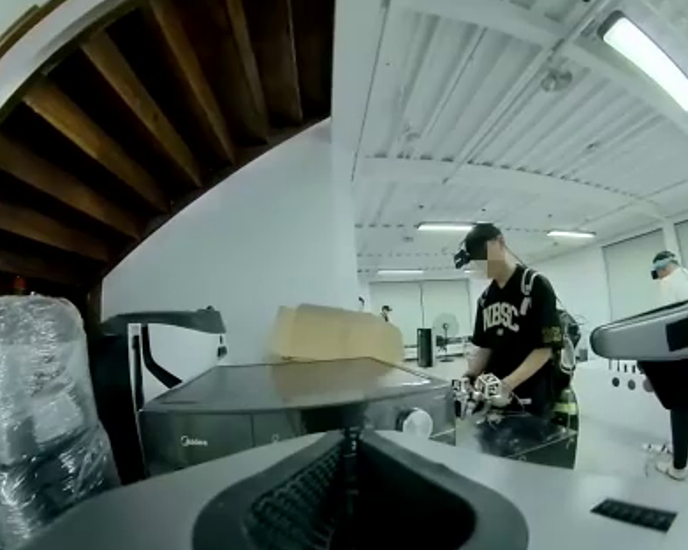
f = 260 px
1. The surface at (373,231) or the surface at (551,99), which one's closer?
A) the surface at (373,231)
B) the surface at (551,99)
B
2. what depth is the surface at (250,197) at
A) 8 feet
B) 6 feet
B
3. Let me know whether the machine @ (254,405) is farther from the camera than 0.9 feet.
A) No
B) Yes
B
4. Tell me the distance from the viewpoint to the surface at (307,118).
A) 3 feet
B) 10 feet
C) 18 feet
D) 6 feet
D
